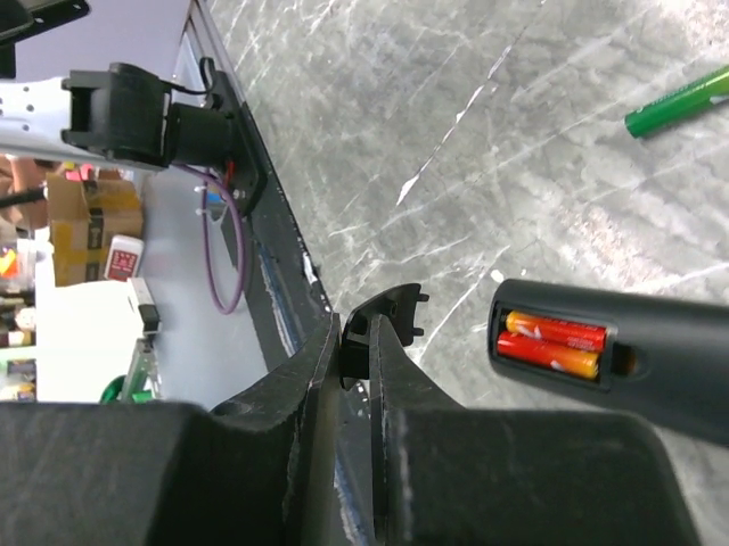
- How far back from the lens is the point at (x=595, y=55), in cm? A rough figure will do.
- 19 centimetres
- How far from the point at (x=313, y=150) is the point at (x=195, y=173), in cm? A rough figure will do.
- 16 centimetres
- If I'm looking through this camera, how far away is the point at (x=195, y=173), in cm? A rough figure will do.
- 46 centimetres
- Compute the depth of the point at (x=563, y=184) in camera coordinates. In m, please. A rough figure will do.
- 0.20 metres
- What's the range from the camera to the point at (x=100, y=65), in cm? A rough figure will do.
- 66 centimetres
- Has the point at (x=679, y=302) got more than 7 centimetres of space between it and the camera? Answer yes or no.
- Yes
